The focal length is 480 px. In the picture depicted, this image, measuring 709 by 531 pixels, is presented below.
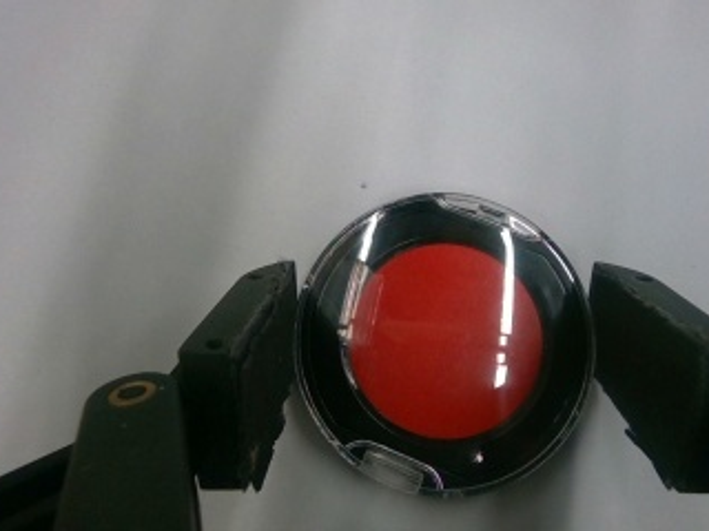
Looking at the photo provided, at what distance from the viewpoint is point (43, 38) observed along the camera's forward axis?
13.5cm

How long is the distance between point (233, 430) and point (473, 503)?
5.9cm

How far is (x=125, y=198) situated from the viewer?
122 millimetres

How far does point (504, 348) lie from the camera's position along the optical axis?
0.278 ft

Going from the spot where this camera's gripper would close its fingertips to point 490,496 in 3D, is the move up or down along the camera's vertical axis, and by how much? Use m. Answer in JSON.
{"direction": "down", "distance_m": 0.042}

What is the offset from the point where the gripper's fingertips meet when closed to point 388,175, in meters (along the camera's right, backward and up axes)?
(-0.012, -0.006, 0.030)

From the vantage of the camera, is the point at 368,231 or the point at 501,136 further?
the point at 501,136

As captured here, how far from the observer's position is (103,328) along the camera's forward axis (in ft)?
0.377

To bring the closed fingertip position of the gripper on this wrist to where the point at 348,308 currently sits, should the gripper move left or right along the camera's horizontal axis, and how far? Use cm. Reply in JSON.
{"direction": "left", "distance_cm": 2.2}

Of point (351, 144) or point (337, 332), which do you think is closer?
point (337, 332)

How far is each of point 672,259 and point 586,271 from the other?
0.021 meters

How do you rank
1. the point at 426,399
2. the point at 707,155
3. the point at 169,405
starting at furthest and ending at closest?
the point at 707,155
the point at 426,399
the point at 169,405

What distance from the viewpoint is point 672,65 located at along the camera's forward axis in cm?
11.9

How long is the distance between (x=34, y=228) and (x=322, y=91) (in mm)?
77

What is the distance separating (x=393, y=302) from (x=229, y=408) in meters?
0.035

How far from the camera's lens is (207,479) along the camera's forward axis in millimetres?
70

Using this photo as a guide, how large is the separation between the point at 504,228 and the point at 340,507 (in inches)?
2.64

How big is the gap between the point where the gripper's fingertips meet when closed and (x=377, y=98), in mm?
54

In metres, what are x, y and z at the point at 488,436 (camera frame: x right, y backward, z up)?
(0.023, -0.081, -0.030)

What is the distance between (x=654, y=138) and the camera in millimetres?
115

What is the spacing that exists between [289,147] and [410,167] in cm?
3.1

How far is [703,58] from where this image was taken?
0.119 m

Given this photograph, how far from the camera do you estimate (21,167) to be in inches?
4.97

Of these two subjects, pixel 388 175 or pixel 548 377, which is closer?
pixel 548 377

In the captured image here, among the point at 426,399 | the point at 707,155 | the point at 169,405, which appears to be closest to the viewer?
the point at 169,405

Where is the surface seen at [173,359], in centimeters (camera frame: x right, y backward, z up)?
(-4.0, -11.2, -2.1)

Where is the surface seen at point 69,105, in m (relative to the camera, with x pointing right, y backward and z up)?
(-0.072, -0.129, 0.041)
